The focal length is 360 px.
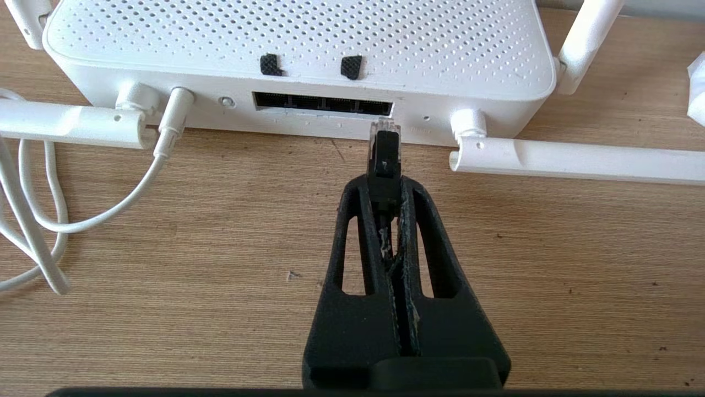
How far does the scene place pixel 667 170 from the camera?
0.486ft

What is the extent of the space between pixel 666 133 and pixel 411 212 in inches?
6.95

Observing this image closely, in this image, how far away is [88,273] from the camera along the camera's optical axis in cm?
13.6

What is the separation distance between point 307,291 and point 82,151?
121 millimetres

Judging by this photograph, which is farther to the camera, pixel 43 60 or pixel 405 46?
pixel 43 60

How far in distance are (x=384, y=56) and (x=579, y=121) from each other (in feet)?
0.393

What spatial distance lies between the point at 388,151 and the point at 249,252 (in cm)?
6.9

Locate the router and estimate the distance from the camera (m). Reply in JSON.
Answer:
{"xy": [297, 50], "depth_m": 0.143}

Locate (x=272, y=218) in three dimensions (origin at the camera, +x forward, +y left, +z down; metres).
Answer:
(0.152, 0.035, 0.006)

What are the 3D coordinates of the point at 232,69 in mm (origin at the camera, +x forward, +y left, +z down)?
(138, 47, -52)

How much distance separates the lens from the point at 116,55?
0.136 meters

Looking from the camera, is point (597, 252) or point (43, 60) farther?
point (43, 60)

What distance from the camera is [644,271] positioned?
0.508 ft

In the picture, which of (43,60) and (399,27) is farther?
(43,60)

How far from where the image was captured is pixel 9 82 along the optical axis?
0.566 ft

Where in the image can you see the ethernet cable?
(383, 154)

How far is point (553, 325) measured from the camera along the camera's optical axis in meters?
0.141

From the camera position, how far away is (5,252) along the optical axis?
13.7 cm

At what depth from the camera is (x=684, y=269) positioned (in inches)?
6.17
